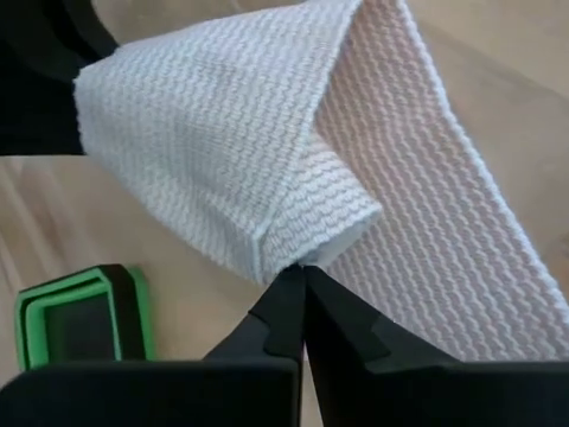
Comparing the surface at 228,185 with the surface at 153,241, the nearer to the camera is the surface at 228,185.
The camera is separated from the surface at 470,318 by 103 mm.
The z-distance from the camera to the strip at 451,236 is 107 mm.
